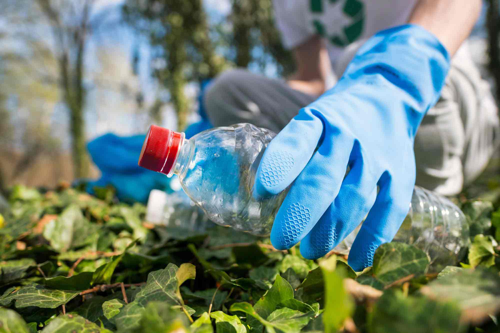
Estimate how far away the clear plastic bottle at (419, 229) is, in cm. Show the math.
Opposite edges: (351, 232), (464, 255)
True span: about 9.4 cm
Apparent span = sqrt((464 - 351)^2 + (255 - 232)^2) = 115 px
Focal length: about 460 px
Depth = focal length * true span / apparent span = 460 * 9.4 / 115 = 37.6 cm
